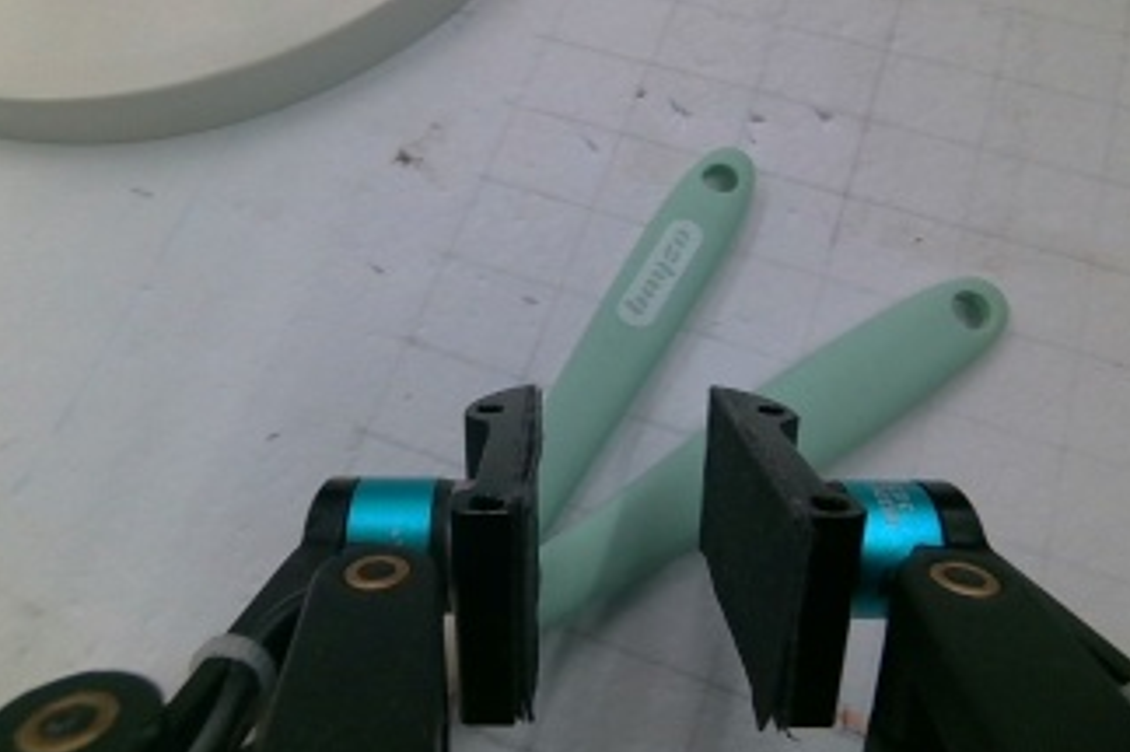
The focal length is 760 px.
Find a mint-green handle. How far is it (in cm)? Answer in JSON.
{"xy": [676, 260], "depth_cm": 14.0}
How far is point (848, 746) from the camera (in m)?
0.12
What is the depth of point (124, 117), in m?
0.16
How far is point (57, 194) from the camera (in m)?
0.16
